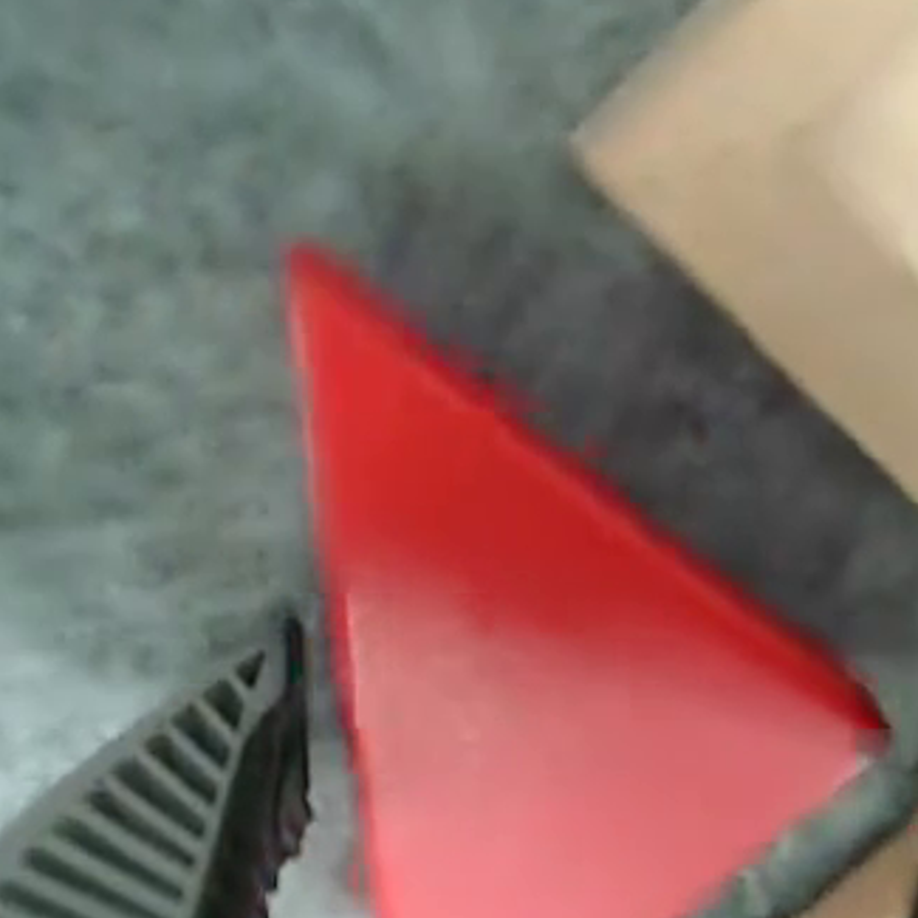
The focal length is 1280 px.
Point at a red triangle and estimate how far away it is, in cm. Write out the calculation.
Location: (538, 732)
Endpoints: (336, 693), (788, 627)
Size in the image = sqrt((788 - 336)^2 + (693 - 627)^2) = 457 px
True size ≈ 4.0 cm
Distance from the camera = focal length * true size / size in the image = 1280 * 4.0 / 457 = 11.2 cm
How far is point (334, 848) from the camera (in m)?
0.135
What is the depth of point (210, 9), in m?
0.096
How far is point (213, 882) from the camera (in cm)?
9.3
